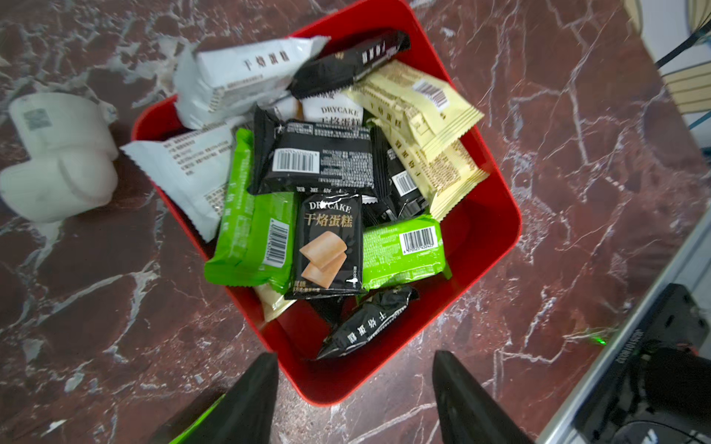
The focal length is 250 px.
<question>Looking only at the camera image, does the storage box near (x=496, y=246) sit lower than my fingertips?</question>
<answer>no</answer>
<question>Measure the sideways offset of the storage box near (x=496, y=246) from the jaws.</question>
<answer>right: 10.6 centimeters</answer>
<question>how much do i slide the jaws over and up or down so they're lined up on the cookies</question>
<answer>left: 1.6 centimeters / up: 0.3 centimeters</answer>
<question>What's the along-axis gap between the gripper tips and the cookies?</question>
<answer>7.2 centimeters</answer>
